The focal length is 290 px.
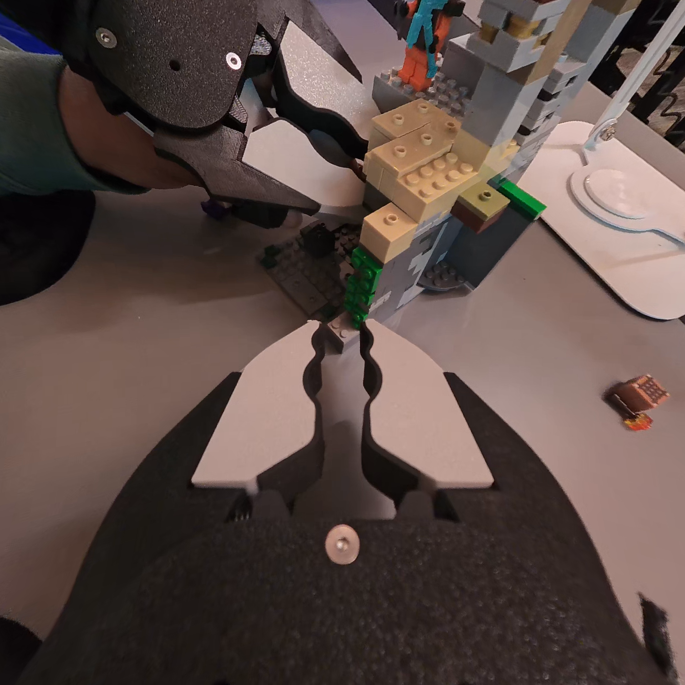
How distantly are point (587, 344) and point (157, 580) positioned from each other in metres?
0.26

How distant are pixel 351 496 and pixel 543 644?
0.390 feet

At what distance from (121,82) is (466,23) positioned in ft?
1.84

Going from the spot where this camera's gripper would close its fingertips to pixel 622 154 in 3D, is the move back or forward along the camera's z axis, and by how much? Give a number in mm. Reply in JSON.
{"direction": "forward", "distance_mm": 153}

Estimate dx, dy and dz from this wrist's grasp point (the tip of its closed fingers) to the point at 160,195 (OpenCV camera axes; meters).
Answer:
(-0.148, -0.110, 0.088)

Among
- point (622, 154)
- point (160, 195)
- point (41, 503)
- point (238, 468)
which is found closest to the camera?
point (238, 468)

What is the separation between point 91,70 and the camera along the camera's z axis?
4.13 inches

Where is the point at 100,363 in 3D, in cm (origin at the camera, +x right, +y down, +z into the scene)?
(-14.3, 1.2, 16.9)

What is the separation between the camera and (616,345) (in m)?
0.20

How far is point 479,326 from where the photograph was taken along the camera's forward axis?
201 mm

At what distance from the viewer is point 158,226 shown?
0.22 meters

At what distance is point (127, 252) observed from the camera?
0.673 feet

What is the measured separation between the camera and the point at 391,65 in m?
0.35

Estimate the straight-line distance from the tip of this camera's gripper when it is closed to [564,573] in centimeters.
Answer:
11.3

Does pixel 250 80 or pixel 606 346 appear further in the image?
pixel 606 346

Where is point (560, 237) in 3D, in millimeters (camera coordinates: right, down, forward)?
(183, -89, 242)

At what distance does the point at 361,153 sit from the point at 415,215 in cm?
7.0

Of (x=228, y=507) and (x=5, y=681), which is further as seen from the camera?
(x=5, y=681)

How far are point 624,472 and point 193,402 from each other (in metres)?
0.25

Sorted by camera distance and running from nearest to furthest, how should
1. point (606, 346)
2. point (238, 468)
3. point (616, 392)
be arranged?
point (238, 468)
point (616, 392)
point (606, 346)

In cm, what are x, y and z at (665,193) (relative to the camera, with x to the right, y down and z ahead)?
(31.1, -14.4, 27.6)

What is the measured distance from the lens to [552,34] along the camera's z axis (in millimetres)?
82

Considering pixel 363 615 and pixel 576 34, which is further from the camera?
pixel 576 34

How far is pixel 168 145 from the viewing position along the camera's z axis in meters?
0.12

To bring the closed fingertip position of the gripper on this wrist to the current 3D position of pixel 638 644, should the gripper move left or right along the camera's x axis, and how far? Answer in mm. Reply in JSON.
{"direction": "right", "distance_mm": 44}

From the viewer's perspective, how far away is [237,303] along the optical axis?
194 mm

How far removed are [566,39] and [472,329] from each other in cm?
14.1
